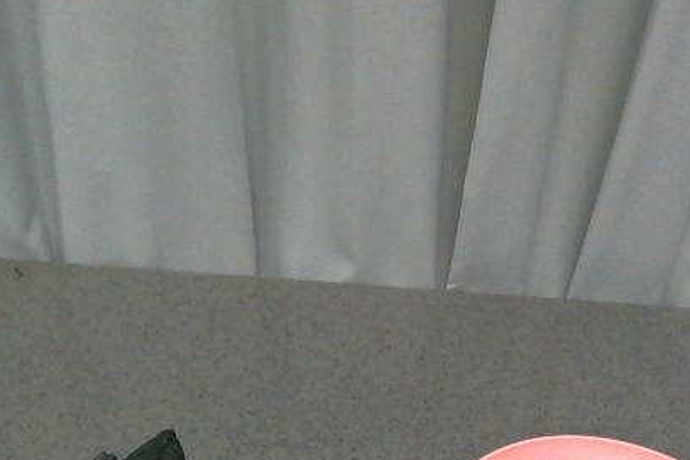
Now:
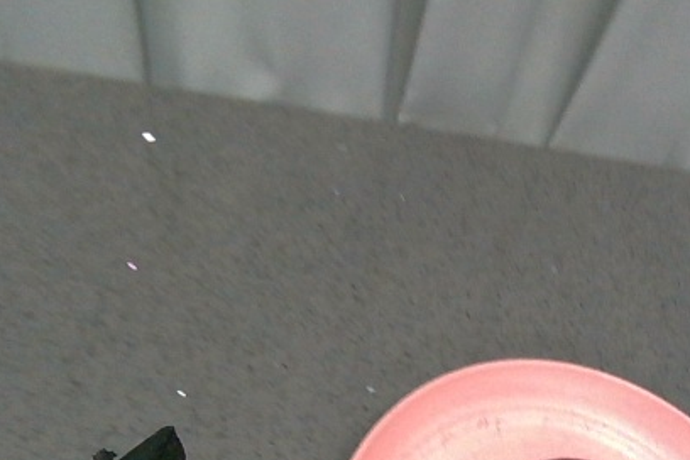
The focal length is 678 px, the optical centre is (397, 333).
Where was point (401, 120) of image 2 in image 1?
[449, 287]
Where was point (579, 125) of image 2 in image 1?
[587, 279]
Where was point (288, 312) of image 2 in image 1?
[378, 420]
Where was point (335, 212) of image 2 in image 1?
[406, 353]
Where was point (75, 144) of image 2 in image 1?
[211, 319]
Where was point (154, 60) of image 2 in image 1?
[264, 259]
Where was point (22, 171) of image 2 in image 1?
[177, 339]
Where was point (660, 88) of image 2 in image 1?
[644, 245]
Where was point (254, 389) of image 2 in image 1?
out of view
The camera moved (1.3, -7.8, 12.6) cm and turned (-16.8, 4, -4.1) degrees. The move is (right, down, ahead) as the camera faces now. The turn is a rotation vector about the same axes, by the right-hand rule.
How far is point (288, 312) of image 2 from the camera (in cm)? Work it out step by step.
Same point in image 1: (378, 420)
Lens distortion: small
Without the rotation = (378, 420) rotated by (16.8, -4, 4.1) degrees = (331, 216)
Disparity in y = 216 - 312 = -96 px
Pixels from centre = 216 - 333 = -117 px
Depth = (focal length * move down - pixels from centre * move ahead) / disparity = (678 * (-7.8) - (-117) * 12.6) / (-96) = (-5288.4 - (-1474.2)) / (-96) = -3814.2 / (-96) = 39.7 cm
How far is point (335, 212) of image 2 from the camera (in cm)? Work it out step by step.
Same point in image 1: (406, 353)
Lens distortion: small
Without the rotation = (406, 353) rotated by (16.8, -4, 4.1) degrees = (364, 149)
Disparity in y = 149 - 212 = -63 px
Pixels from centre = 149 - 333 = -184 px
Depth = (focal length * move down - pixels from centre * move ahead) / disparity = (678 * (-7.8) - (-184) * 12.6) / (-63) = (-5288.4 - (-2318.4)) / (-63) = -2970 / (-63) = 47.1 cm
